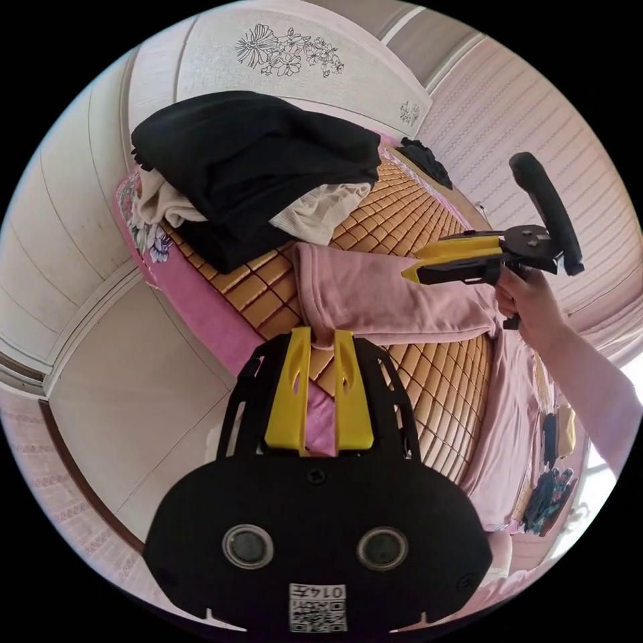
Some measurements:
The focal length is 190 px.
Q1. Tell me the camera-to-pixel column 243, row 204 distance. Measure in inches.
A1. 4.3 inches

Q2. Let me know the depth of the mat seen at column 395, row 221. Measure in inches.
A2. 12.3 inches

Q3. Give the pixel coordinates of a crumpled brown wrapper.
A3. Not in the image

